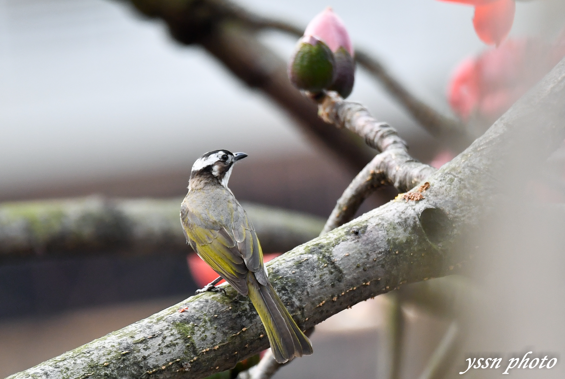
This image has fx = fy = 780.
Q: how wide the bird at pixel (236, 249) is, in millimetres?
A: 66 mm
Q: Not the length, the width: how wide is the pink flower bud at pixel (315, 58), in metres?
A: 0.048 m
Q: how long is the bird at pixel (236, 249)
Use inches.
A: 7.0 in
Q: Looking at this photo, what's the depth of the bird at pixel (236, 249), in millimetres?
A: 629 mm
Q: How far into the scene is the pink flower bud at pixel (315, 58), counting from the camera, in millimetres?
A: 618 mm
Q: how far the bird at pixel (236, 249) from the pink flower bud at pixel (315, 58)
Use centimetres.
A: 16.4 cm
